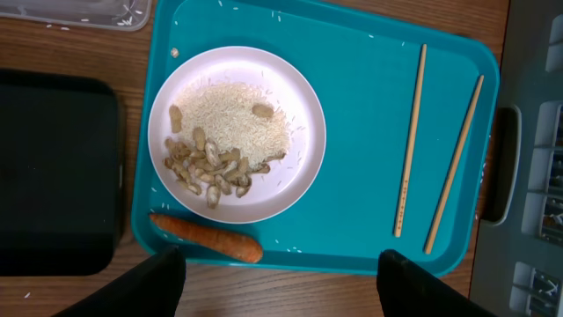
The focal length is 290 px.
Would a 0.4 m advance of the gripper push its fingertips past the spot where they're even with the round plate at (x=233, y=64)?
Yep.
Horizontally in the image, is the round plate at (x=233, y=64) on the left or the right of the teal tray at (x=353, y=48)?
Left.
If the robot picked up the teal tray at (x=353, y=48), which horizontal direction would it need to carry it to reach the orange carrot?
Left.
To land on the round plate at (x=233, y=64), should the orange carrot move up or down on screen?
Up.
Considering only the image's vertical axis, to reach the teal tray at (x=353, y=48), which way does the orange carrot need to move?
Up.
Does pushing the gripper 0.25 m ahead make its fingertips overshoot the orange carrot?
Yep.
